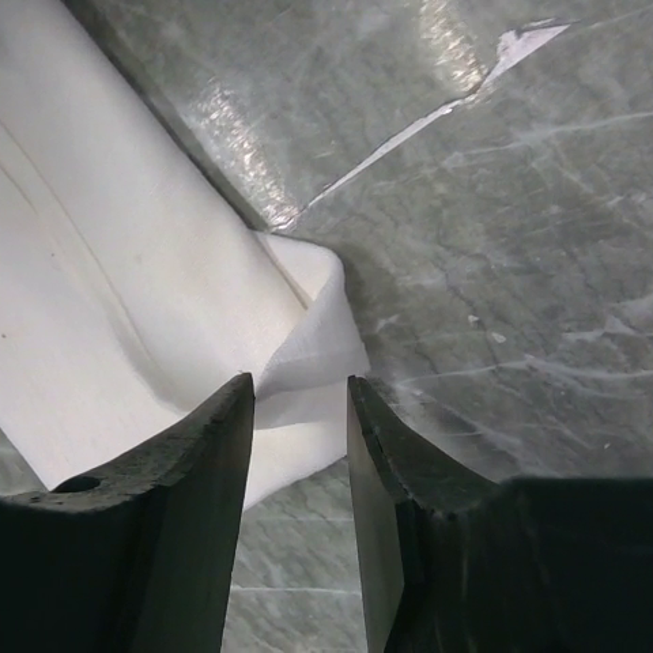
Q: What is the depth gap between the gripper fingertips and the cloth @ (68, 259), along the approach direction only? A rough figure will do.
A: Approximately 9 centimeters
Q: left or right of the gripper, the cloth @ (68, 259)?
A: Left
